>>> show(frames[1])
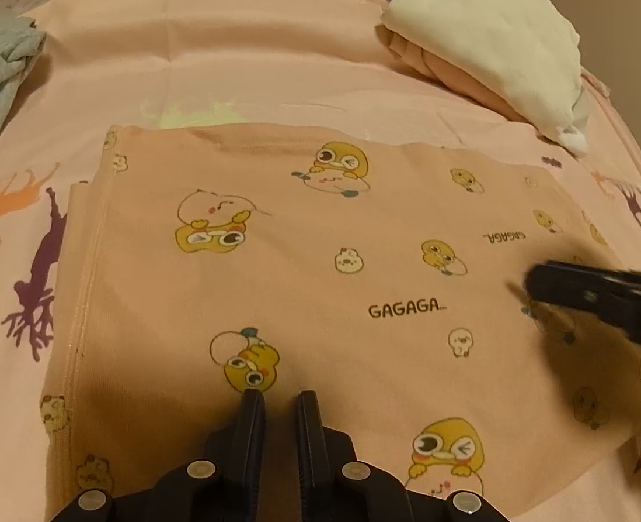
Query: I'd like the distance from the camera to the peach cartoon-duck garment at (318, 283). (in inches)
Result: 6.0 inches
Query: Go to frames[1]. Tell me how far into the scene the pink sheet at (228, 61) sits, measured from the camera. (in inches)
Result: 12.6 inches
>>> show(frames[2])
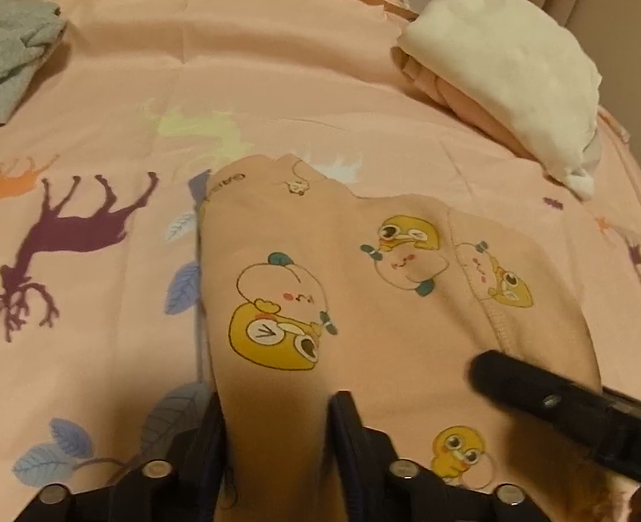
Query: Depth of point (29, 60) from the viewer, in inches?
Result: 8.9 inches
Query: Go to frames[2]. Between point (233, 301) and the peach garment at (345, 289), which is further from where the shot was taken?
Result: The peach garment at (345, 289)
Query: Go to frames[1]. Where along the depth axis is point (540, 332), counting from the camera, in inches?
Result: 6.5 inches
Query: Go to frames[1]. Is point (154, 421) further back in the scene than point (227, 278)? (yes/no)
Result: No
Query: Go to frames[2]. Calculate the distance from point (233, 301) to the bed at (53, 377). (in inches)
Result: 3.5 inches
